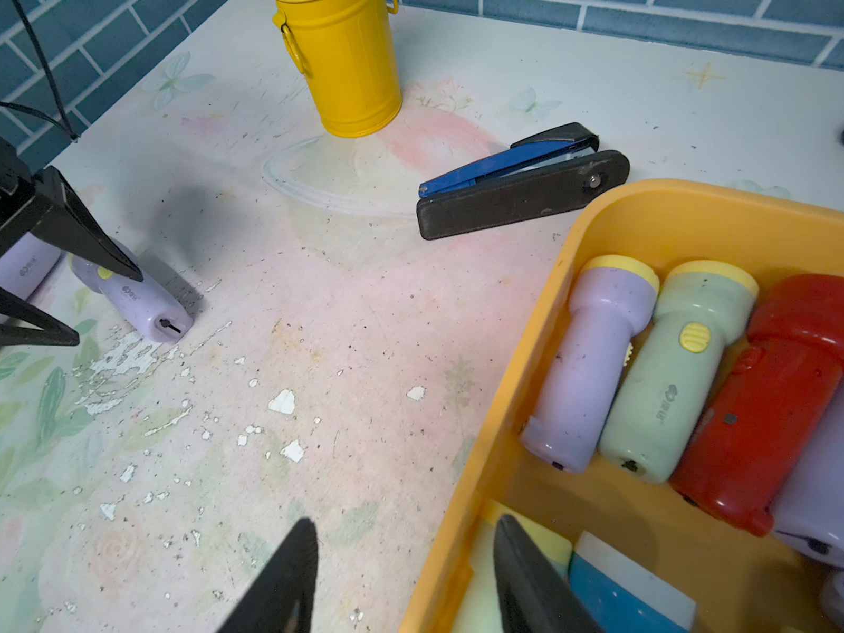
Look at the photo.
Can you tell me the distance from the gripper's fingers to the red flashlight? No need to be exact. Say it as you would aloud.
Twenty-one centimetres.

